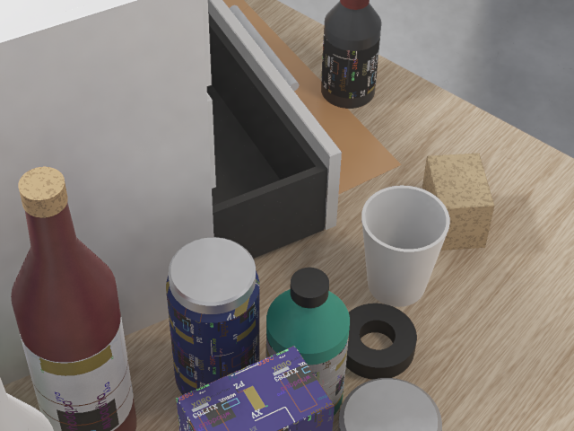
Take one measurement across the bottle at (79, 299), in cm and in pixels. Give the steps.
Real span ≈ 7.3 cm
Opposite edges: (13, 310), (116, 294)
Span in pixels = √((116 - 13)² + (310 - 294)²) = 104 px
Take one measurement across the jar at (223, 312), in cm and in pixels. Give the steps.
Real span ≈ 7.2 cm
Opposite edges: (168, 318), (259, 309)
Span in pixels = √((259 - 168)² + (318 - 309)²) = 91 px
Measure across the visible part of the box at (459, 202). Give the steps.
Real span ≈ 9.3 cm
Opposite edges: (446, 154), (473, 248)
Span in pixels = √((473 - 446)² + (248 - 154)²) = 98 px
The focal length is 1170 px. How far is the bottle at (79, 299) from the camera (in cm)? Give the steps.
Distance = focal length × real span / span in pixels = 1170 × 7.3 / 104 = 82.1 cm
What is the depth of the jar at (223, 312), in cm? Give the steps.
Distance = focal length × real span / span in pixels = 1170 × 7.2 / 91 = 92.6 cm
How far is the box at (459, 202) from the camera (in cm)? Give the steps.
Distance = focal length × real span / span in pixels = 1170 × 9.3 / 98 = 111.0 cm
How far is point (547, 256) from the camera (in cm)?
112.4
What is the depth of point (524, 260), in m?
1.12
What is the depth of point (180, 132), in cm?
90.7
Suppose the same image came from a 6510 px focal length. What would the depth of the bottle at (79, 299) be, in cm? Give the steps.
Distance = focal length × real span / span in pixels = 6510 × 7.3 / 104 = 457.0 cm
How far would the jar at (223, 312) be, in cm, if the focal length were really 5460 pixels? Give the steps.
Distance = focal length × real span / span in pixels = 5460 × 7.2 / 91 = 432.0 cm
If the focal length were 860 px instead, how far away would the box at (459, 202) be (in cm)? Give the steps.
Distance = focal length × real span / span in pixels = 860 × 9.3 / 98 = 81.6 cm
